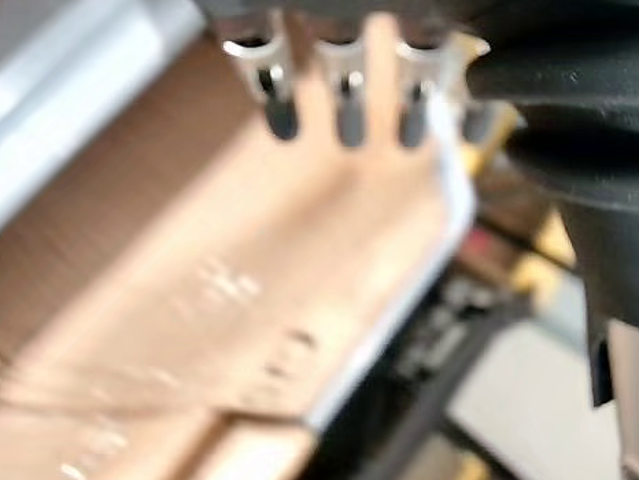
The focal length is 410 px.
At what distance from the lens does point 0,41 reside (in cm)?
13.7

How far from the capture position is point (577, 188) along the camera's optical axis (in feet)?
0.192

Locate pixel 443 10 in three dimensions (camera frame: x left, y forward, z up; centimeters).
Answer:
(-2.2, 6.9, 4.0)

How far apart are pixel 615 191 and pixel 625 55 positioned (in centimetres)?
1.8

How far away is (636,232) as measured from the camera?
2.74 inches

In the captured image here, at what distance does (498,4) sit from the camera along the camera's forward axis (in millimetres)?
57

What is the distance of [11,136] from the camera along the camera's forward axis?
14.9 centimetres

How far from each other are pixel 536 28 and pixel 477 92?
0.047ft

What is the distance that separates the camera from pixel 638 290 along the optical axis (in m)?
0.078

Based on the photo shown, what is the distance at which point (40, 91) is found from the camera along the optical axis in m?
0.148

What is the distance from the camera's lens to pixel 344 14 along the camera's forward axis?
92 millimetres

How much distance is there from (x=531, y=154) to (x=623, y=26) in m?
0.023

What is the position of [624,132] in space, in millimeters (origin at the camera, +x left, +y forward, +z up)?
(-44, 55, 16)

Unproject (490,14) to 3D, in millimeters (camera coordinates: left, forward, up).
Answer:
(-26, 60, 35)

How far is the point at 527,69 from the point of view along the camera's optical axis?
0.056 meters
